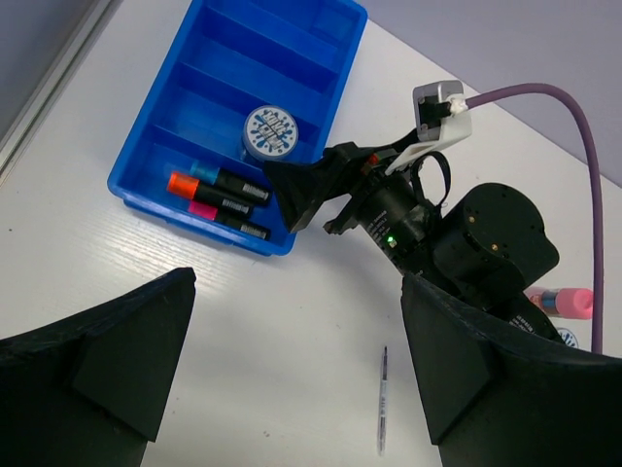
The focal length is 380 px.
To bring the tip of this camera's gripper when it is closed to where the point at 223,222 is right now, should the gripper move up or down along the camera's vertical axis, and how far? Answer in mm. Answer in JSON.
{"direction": "up", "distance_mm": 35}

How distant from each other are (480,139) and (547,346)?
0.640m

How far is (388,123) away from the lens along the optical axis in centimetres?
58.5

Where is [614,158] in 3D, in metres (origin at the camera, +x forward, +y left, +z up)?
(0.679, -0.546, 0.142)

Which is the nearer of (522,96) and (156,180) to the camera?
(156,180)

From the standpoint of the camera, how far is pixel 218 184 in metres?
0.470

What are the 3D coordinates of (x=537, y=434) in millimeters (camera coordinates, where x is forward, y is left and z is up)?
(62, -37, -32)

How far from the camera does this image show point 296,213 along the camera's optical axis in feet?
1.125

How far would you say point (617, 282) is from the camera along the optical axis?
0.704 m

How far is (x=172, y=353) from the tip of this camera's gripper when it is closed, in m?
0.051

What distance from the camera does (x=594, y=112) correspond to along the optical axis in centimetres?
60.6

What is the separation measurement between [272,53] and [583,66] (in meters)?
0.444

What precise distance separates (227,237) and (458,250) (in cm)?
24.2

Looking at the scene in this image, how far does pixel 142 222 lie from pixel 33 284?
130 mm

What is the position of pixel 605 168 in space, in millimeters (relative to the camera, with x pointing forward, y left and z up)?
(712, -557, 129)

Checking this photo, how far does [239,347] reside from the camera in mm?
475

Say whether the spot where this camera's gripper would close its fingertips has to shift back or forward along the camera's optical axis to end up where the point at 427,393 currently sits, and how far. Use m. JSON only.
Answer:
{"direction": "back", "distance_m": 0.035}

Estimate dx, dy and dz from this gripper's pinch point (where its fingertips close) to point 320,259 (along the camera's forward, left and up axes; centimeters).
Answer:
(37.3, -1.9, -1.4)

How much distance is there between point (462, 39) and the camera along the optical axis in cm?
57.5

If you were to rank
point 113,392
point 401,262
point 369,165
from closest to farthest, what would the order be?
point 113,392 < point 369,165 < point 401,262

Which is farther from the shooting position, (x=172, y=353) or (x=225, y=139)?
(x=225, y=139)

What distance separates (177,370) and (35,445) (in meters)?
0.413

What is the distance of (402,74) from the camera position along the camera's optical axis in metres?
0.606

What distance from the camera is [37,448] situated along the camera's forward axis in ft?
0.228

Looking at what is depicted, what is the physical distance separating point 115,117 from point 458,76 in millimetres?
534

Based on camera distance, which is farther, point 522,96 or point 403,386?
point 522,96

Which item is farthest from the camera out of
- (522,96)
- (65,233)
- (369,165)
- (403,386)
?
(522,96)
